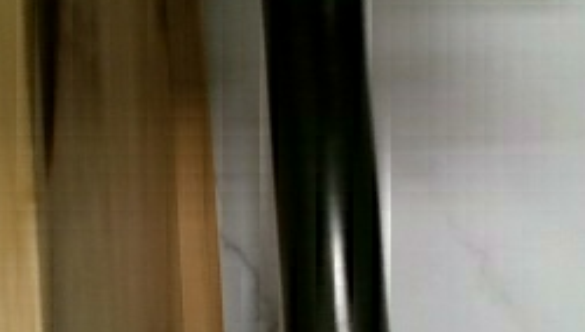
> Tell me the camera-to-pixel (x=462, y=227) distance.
226 mm.
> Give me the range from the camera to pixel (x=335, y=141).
141 mm.
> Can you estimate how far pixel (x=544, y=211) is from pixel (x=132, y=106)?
130 mm.
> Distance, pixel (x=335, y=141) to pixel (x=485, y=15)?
110 mm.
